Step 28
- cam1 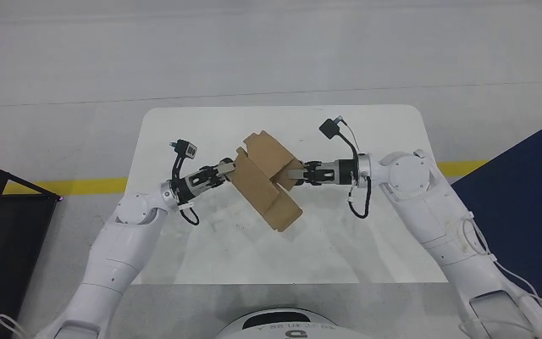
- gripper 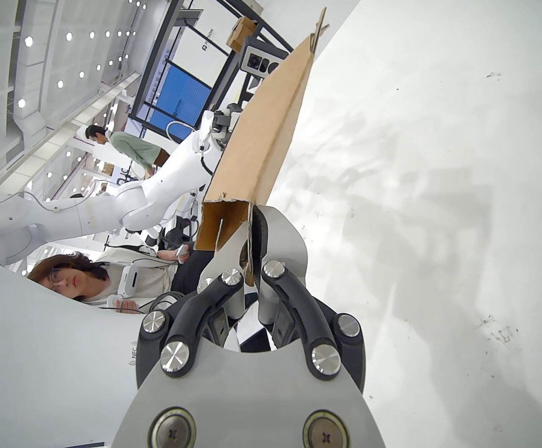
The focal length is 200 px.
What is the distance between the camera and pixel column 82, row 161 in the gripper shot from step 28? About 4292 mm.
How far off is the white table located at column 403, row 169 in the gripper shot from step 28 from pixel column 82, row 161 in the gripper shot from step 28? About 5862 mm.
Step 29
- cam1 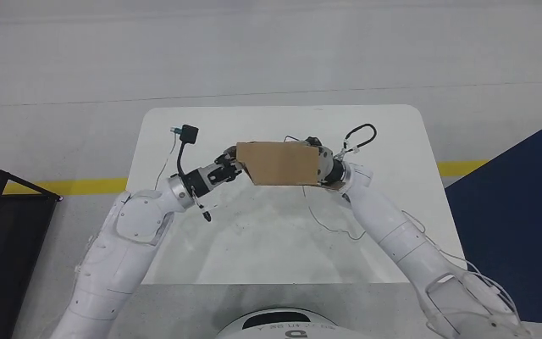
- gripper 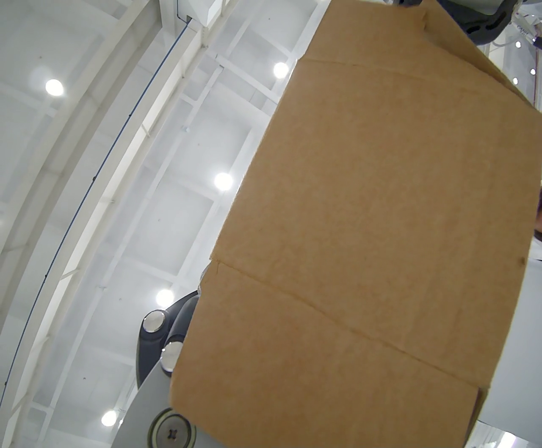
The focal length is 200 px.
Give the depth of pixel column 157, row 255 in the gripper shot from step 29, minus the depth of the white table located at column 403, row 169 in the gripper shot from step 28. 3078 mm.
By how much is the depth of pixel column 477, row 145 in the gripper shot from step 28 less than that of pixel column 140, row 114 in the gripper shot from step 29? 2341 mm.
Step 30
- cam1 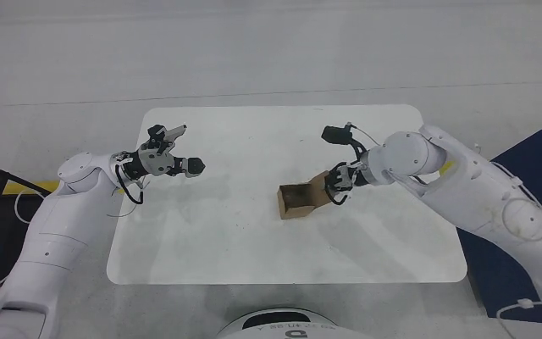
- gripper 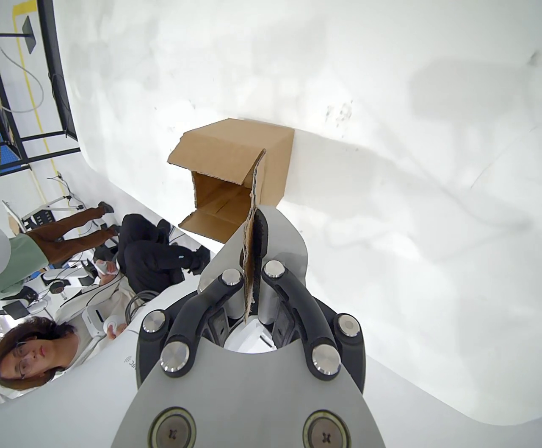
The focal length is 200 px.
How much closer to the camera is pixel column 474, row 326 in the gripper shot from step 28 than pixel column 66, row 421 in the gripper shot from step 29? 3080 mm.
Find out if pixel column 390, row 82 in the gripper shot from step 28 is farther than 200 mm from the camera Yes.
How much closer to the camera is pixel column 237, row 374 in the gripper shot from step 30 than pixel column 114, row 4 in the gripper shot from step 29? 2246 mm.
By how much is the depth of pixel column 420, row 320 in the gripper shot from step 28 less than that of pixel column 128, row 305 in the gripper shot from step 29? 3210 mm.
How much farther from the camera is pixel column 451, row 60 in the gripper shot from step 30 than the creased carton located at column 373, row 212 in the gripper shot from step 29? 77 mm.
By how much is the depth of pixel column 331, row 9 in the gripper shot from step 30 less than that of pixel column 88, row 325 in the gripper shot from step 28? 159 mm.
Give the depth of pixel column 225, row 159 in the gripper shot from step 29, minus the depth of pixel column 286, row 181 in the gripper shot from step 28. 2865 mm.
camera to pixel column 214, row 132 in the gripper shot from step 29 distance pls About 3221 mm.
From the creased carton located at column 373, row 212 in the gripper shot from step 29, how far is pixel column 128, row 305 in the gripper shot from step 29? About 4330 mm.
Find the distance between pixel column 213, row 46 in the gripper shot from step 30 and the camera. About 220 mm.
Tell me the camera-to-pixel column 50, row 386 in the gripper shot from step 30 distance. About 277 mm.
